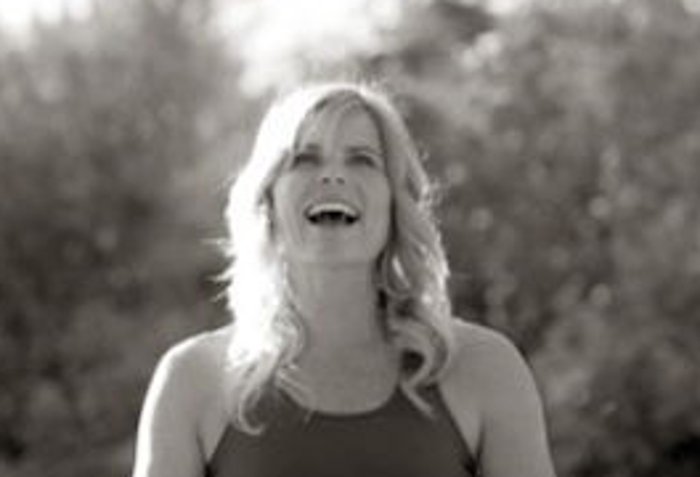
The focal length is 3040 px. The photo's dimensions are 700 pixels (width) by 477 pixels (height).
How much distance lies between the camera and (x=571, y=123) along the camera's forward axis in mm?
11676

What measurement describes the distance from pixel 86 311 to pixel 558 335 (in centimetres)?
177

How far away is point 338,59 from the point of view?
1287cm

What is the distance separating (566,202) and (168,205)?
1.52 meters

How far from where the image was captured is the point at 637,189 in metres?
11.6

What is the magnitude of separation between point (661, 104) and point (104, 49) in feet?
7.35

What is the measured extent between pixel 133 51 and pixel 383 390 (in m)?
8.03

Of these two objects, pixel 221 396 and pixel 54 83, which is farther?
pixel 54 83

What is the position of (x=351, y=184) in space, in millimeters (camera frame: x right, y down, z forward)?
(2, -75, 4188)

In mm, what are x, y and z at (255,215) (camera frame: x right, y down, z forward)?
(-132, -32, 4263)

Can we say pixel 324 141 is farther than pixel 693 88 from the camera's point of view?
No

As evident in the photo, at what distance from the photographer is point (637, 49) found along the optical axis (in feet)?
38.8

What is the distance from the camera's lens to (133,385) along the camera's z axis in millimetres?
11090

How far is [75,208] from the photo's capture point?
1174cm

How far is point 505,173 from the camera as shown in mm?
11567

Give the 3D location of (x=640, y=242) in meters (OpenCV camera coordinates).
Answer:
(1.09, 0.01, 11.42)

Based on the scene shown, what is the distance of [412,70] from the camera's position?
12.7 m

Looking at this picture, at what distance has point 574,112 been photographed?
38.4ft

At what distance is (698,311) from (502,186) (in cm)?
88

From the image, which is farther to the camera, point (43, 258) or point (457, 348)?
point (43, 258)

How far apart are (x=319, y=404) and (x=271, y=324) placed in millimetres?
149
